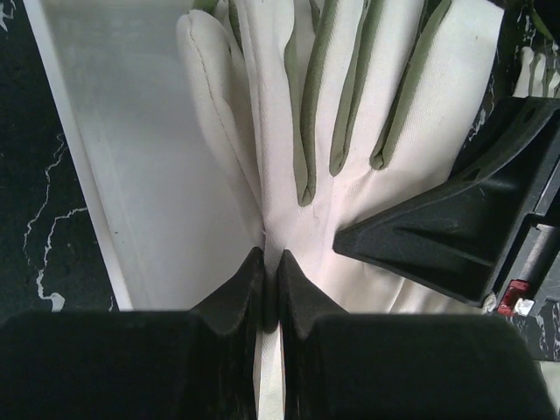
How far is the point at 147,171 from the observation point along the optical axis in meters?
0.237

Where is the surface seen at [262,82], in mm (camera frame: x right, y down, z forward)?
(-4, -42, 110)

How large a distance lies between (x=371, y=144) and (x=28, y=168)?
200 mm

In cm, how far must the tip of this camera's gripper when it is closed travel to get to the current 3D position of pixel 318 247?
3.9

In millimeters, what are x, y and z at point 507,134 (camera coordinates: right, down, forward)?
(109, -37, 159)

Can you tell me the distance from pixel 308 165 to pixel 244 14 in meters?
0.061

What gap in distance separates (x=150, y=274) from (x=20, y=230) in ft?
0.267

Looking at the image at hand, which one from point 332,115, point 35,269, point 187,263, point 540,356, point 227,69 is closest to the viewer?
point 227,69

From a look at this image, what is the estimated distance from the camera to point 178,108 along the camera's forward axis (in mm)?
240

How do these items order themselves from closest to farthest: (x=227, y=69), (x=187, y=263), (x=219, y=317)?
(x=219, y=317)
(x=227, y=69)
(x=187, y=263)

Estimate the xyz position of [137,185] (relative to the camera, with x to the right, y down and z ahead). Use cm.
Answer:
(-9.3, -1.9, 23.4)

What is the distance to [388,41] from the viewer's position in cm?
14.3

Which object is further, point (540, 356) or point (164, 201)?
point (540, 356)

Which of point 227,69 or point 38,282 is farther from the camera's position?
point 38,282

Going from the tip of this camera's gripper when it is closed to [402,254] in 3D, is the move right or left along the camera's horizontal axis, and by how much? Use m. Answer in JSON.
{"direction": "right", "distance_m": 0.072}

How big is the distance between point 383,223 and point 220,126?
0.347ft

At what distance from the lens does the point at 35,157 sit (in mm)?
206

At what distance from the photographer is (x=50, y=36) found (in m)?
0.208

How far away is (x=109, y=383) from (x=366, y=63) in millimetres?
148

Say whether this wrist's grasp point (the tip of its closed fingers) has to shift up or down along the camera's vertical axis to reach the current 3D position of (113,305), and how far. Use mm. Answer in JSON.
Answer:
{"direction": "down", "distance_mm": 44}

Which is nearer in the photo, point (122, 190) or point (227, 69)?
point (227, 69)

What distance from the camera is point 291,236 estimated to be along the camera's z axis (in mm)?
147

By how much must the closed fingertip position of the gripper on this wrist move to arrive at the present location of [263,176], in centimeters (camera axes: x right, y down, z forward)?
(-0.3, -3.2, -2.6)

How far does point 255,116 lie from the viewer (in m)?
0.116

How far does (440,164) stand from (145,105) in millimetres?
190

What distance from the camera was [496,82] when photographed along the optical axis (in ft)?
1.479

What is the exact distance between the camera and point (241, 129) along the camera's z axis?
5.10 inches
